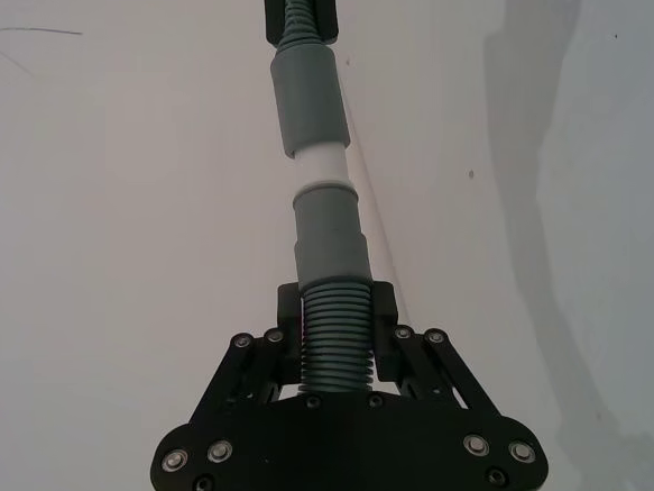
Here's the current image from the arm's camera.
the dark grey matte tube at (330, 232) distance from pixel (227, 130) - 324 mm
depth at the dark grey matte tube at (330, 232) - 163 mm
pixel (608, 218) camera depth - 177 mm
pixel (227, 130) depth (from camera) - 450 mm
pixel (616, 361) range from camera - 172 mm
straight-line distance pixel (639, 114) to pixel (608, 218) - 40 mm
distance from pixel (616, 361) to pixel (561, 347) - 25 mm
